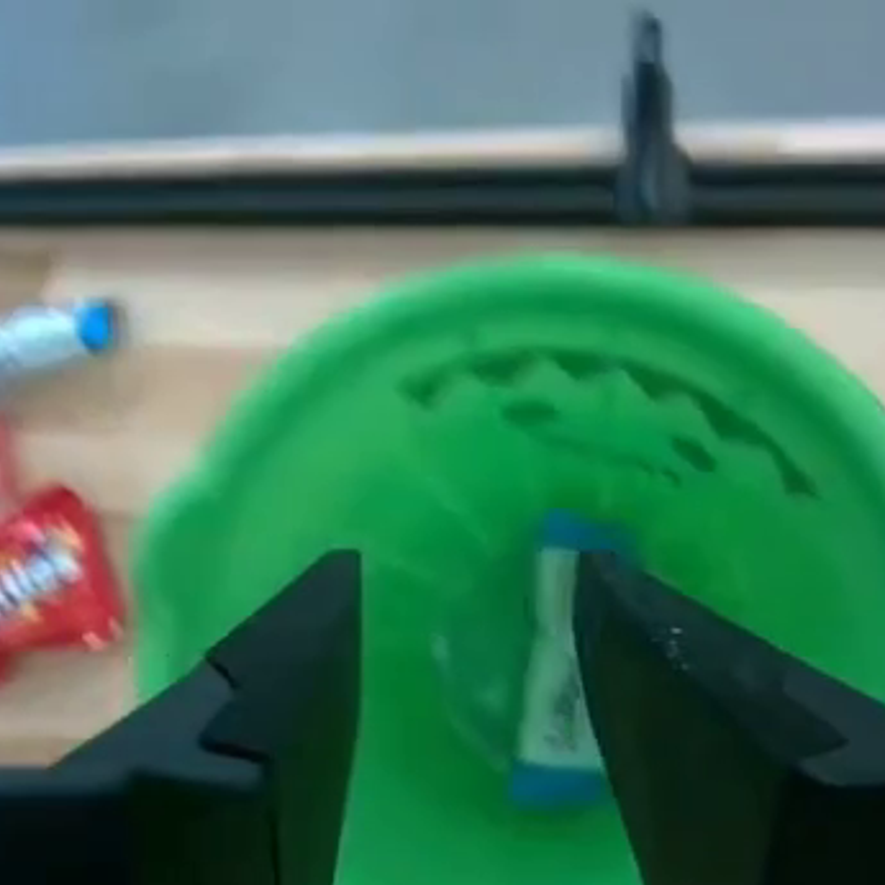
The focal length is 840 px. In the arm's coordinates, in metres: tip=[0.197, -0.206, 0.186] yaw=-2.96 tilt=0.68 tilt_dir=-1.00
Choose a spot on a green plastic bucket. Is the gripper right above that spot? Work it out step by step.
Green plastic bucket: pixel (545, 383)
Spot straight below the gripper: (609, 650)
Error right in the image ≈ -0.005 m
Error up in the image ≈ 0.065 m
Image right, in the arm's axes = (cos(yaw), sin(yaw)) = (cos(-2.96), sin(-2.96)) = (-0.984, -0.181)
Image up, in the arm's axes = (-sin(yaw), cos(yaw)) = (0.181, -0.984)
Move = error right × image right + error up × image up = -0.005 × (-0.984, -0.181) + 0.065 × (0.181, -0.984) = (0.017, -0.063) m
Target = tip + move = (0.197, -0.206) + (0.017, -0.063) = (0.214, -0.269) m
Distance to move = √(0.017² + (-0.063)²) = 0.065 m
Lined up (within 0.02 m)? 0.065 ≥ 0.02, so no
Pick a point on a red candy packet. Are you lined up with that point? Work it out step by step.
Red candy packet: pixel (14, 588)
Spot straight below the gripper: (609, 650)
Error right in the image ≈ -0.226 m
Error up in the image ≈ 0.025 m
Image right, in the arm's axes = (cos(yaw), sin(yaw)) = (cos(-2.96), sin(-2.96)) = (-0.984, -0.181)
Image up, in the arm's axes = (-sin(yaw), cos(yaw)) = (0.181, -0.984)
Move = error right × image right + error up × image up = -0.226 × (-0.984, -0.181) + 0.025 × (0.181, -0.984) = (0.227, 0.016) m
Target = tip + move = (0.197, -0.206) + (0.227, 0.016) = (0.424, -0.190) m
Distance to move = √(0.227² + 0.016²) = 0.228 m
Lined up (within 0.02 m)? 0.228 ≥ 0.02, so no
